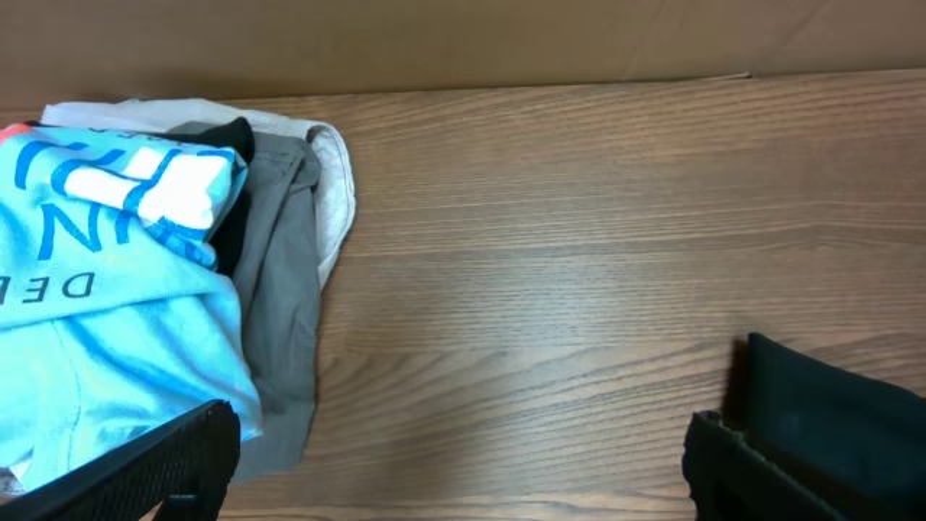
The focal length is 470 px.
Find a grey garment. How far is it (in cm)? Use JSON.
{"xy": [275, 277], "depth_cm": 34.0}
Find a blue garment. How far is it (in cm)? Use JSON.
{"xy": [120, 311], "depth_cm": 23.8}
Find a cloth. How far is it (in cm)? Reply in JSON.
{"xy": [146, 116], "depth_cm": 38.9}
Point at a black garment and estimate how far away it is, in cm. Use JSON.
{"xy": [808, 414], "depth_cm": 36.0}
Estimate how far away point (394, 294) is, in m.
0.424
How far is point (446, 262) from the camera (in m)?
0.430
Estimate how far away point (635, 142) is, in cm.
45.3
